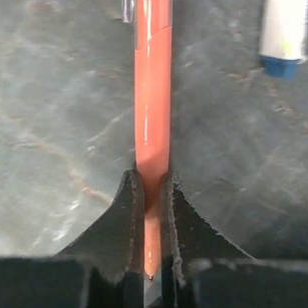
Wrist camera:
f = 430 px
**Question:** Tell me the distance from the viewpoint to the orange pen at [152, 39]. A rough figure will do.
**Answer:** 13 centimetres

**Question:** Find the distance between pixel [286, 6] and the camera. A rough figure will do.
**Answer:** 13 centimetres

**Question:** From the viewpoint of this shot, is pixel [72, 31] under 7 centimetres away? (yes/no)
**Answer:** no

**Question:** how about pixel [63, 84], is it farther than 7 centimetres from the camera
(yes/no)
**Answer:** yes

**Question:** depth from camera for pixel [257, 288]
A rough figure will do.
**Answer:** 3 centimetres

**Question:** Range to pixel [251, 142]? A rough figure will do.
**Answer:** 15 centimetres

